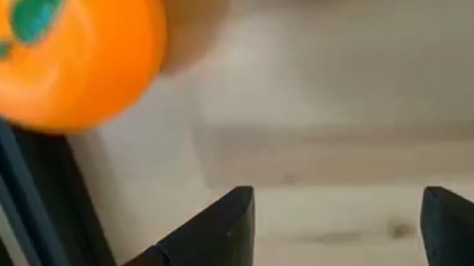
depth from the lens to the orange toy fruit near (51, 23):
10.2 centimeters
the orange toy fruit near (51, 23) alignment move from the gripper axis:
left: 6.5 centimeters and up: 4.2 centimeters
